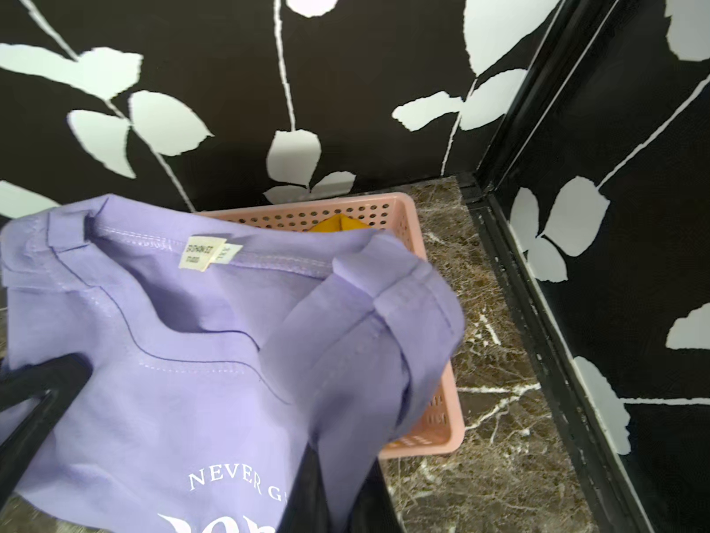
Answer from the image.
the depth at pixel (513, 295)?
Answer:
~42.8cm
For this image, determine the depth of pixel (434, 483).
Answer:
~31.3cm
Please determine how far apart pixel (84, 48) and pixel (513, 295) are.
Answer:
~52.8cm
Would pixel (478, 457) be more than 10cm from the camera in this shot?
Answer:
Yes
